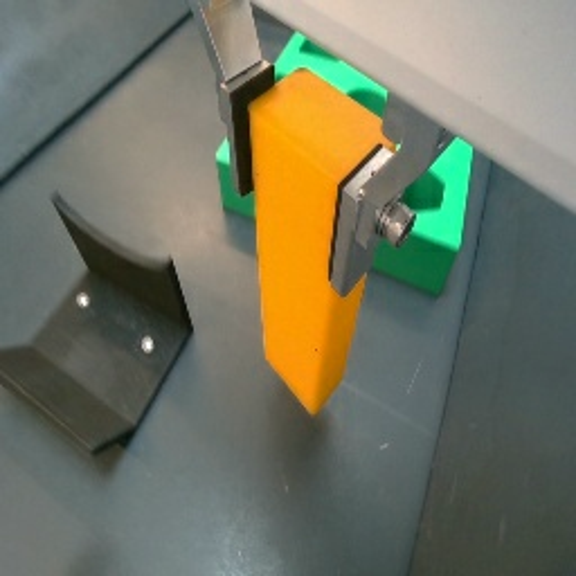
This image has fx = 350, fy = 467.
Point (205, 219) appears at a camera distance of 373 mm.
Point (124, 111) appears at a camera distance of 466 mm.
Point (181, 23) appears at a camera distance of 576 mm.
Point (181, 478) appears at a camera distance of 255 mm.
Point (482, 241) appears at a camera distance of 338 mm.
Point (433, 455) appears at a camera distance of 260 mm.
